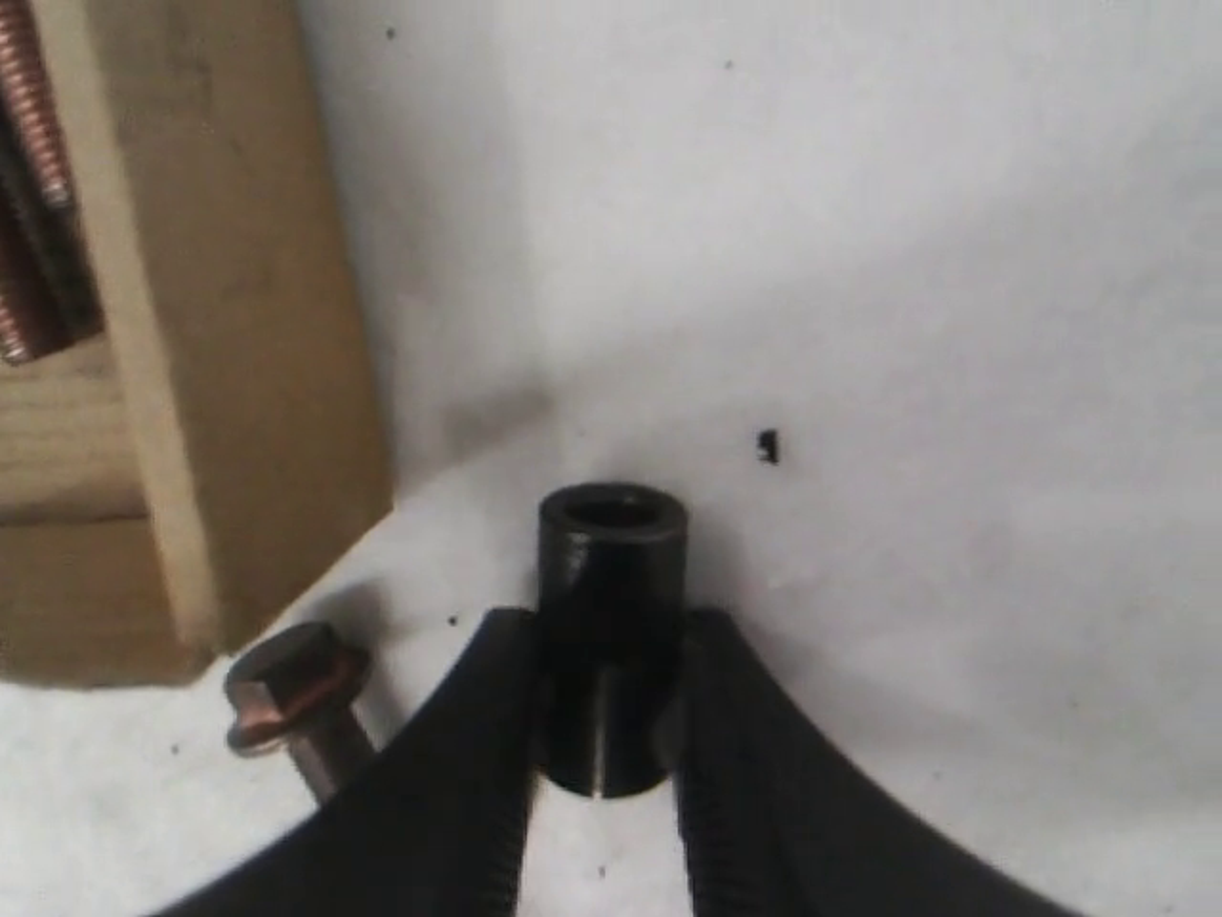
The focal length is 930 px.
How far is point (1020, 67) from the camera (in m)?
0.099
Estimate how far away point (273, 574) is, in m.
0.098
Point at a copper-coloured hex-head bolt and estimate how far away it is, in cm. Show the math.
Location: (294, 686)
Endpoints: (295, 628), (302, 776)
Size in the image = √((302 - 295)² + (776 - 628)²) = 148 px
True size ≈ 2.0 cm
Distance from the camera = focal length · true size / size in the image = 930 · 2.0 / 148 = 12.6 cm
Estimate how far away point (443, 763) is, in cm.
8.0
